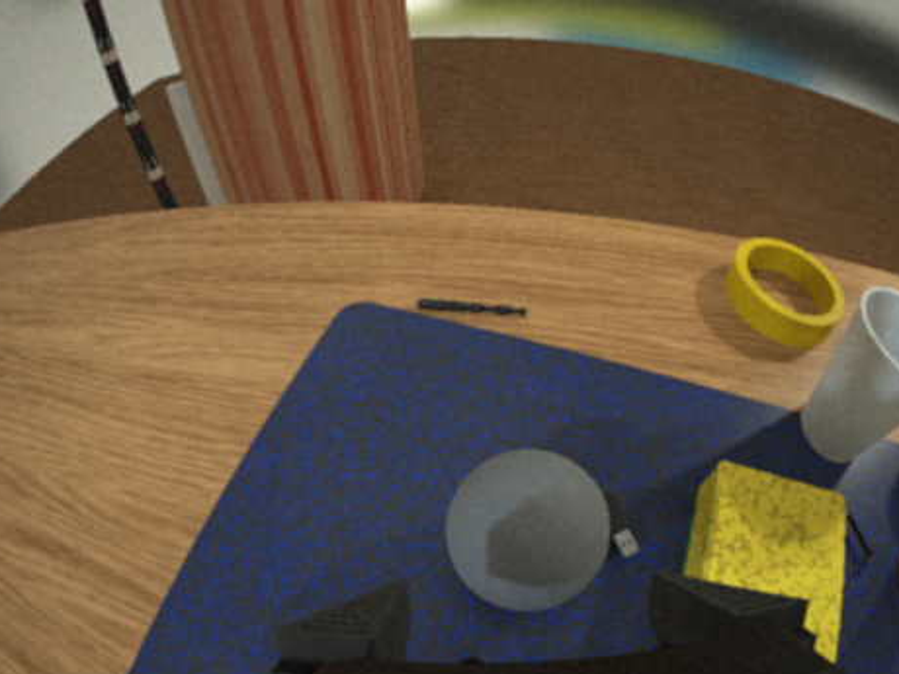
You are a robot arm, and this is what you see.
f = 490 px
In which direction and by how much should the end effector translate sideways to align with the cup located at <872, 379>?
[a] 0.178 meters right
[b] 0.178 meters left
a
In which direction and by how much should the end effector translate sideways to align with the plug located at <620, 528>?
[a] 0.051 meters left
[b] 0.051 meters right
b
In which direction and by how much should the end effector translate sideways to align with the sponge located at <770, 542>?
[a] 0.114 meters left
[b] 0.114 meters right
b
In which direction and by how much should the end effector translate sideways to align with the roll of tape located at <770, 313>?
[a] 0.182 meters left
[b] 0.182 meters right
b
